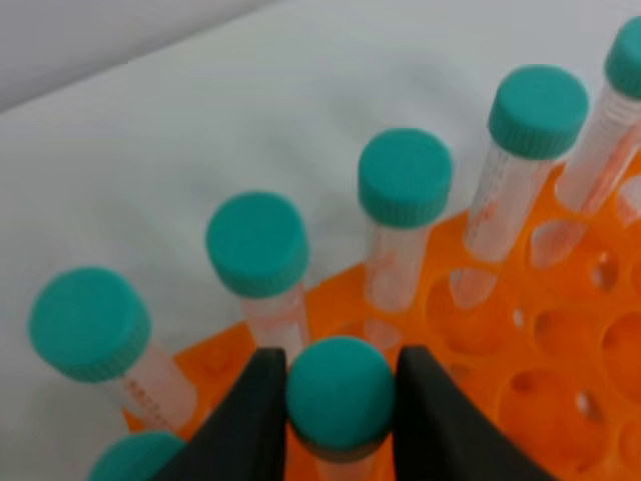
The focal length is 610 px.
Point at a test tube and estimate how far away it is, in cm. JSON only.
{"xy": [342, 391], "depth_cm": 10.8}
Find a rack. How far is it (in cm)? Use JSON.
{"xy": [560, 381], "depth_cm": 17.9}
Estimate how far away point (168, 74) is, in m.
0.30
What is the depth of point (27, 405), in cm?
21.8
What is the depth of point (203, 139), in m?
0.28
